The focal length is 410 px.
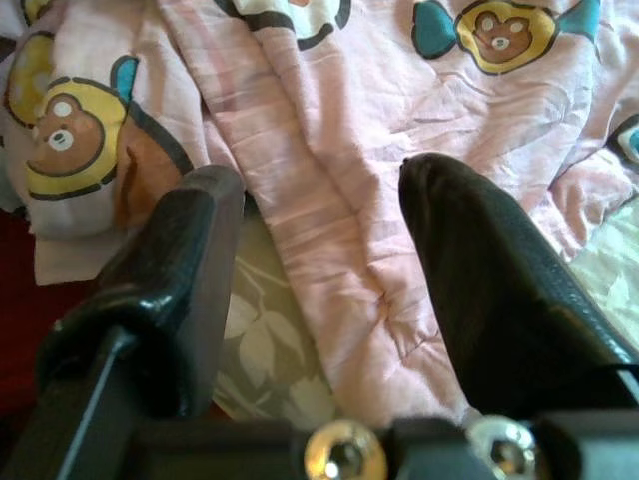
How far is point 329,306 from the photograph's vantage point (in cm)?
23.6

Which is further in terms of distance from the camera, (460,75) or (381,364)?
(460,75)

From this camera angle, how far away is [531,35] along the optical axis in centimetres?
30.6

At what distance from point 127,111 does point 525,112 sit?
0.272 meters

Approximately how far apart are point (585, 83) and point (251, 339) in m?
0.304

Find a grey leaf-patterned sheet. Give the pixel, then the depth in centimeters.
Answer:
(266,365), 26.4 centimeters

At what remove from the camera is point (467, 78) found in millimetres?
308

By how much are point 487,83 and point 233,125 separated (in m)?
0.196

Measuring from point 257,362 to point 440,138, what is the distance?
20.2 cm

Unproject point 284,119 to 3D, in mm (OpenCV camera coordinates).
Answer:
(-22, -77, 264)

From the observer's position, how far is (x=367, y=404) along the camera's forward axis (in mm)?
210

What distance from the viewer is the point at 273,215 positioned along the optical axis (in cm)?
26.5

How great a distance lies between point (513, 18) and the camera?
31.5 cm

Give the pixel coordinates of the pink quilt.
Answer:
(329, 91)

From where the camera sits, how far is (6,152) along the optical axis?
0.293 m

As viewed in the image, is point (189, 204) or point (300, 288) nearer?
point (189, 204)

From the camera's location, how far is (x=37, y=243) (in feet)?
0.966

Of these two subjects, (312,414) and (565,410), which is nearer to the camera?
(565,410)

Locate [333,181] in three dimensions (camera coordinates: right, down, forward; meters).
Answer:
(0.011, -0.035, 0.255)
